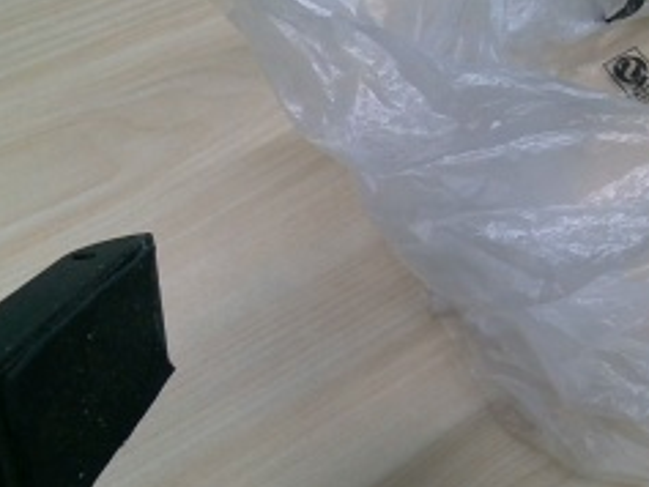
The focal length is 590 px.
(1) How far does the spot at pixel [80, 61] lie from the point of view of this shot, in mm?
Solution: around 224 mm
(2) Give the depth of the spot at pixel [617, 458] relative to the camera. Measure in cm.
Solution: around 14.6 cm
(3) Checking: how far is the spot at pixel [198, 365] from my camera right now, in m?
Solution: around 0.168 m
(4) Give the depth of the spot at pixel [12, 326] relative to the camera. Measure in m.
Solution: around 0.072 m
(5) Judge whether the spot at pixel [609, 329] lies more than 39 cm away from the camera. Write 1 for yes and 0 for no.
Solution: 0
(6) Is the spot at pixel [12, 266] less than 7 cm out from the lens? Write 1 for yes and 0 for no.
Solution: 0
